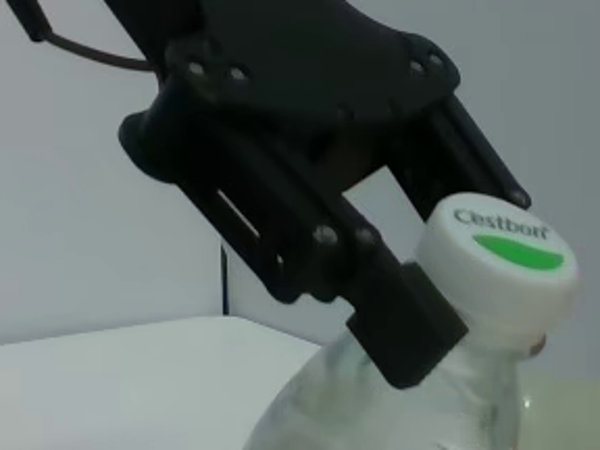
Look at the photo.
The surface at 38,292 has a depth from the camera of 87.2 centimetres.
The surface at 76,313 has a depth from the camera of 88.7 centimetres.
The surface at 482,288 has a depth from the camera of 25.4 centimetres.
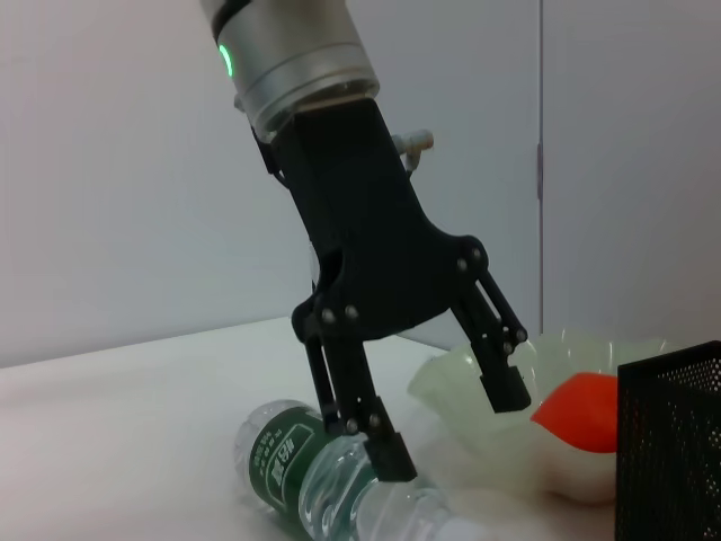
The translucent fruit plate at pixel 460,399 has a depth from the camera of 49.3 centimetres.
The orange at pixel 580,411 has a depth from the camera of 38.9 centimetres.
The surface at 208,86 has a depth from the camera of 83.8 centimetres.
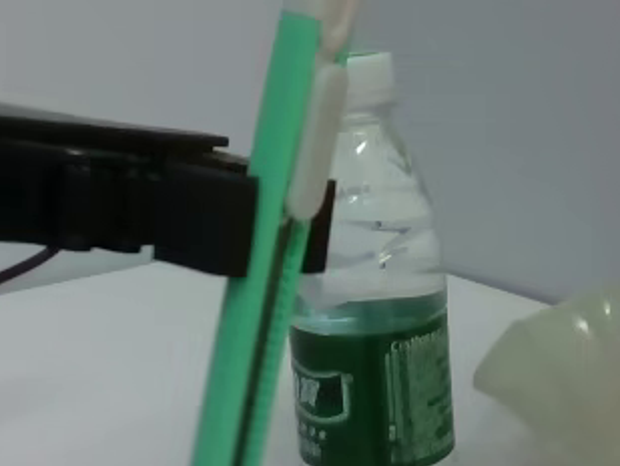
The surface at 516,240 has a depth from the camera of 73.9 centimetres.
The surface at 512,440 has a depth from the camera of 53.7 centimetres.
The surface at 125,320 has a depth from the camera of 75.7 centimetres.
